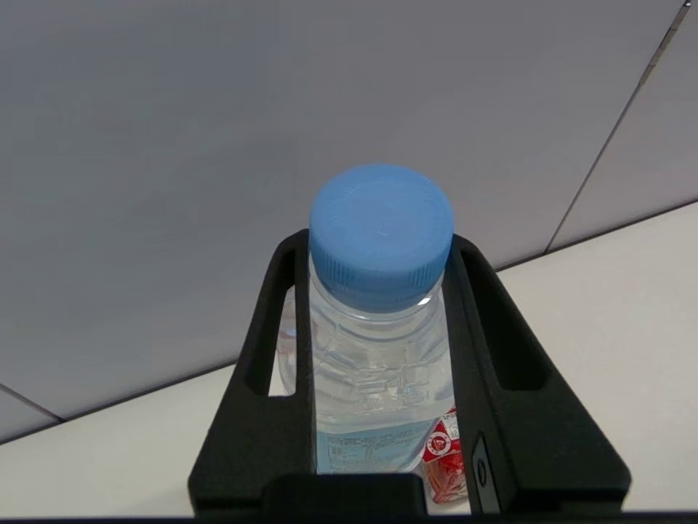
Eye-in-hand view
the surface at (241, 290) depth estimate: 11 inches
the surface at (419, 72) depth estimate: 8 inches
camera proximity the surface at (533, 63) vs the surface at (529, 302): the surface at (533, 63)
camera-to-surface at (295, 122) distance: 8 inches
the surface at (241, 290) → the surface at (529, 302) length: 9 inches
